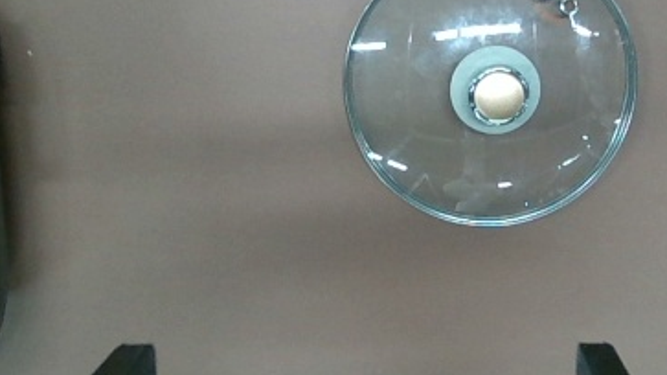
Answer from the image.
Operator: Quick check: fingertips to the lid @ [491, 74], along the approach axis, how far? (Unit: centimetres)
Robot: About 38 centimetres
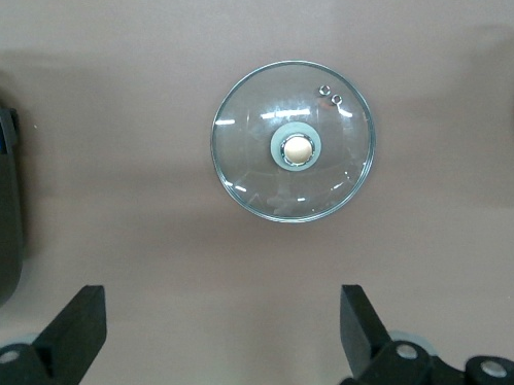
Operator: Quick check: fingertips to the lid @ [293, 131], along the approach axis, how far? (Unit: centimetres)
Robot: About 39 centimetres
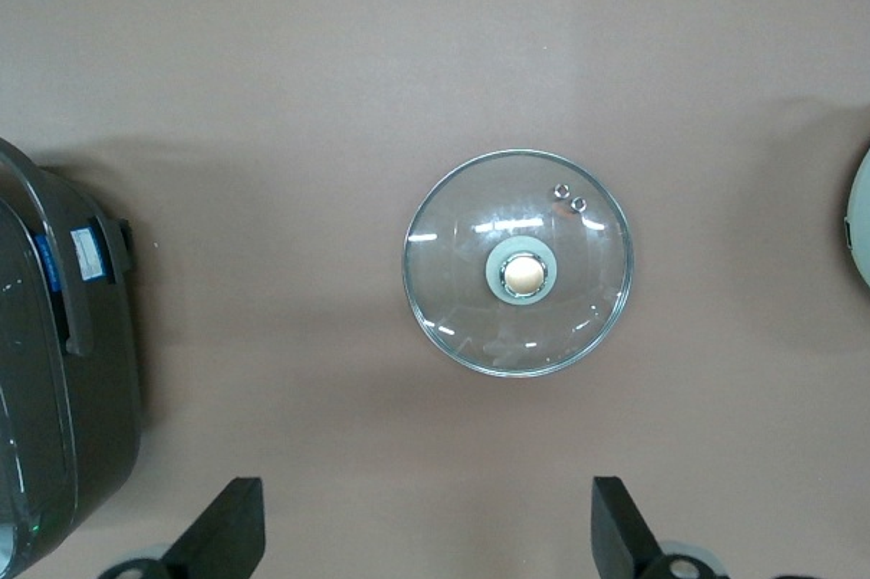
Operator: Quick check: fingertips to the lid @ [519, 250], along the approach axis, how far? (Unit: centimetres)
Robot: About 39 centimetres
